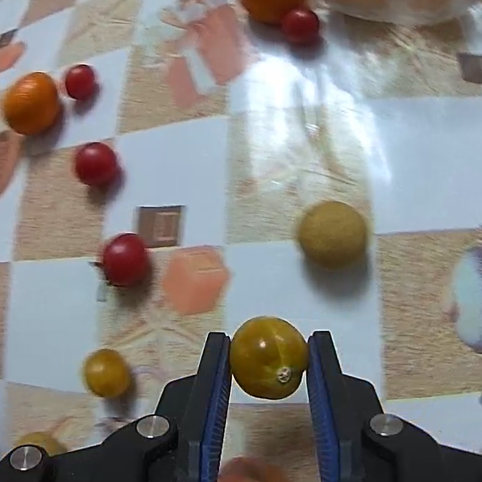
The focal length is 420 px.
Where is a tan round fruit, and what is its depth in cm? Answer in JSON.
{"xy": [332, 233], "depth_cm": 15.1}
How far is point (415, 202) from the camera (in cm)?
16.8
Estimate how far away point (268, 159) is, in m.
0.187
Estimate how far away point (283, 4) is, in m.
0.192
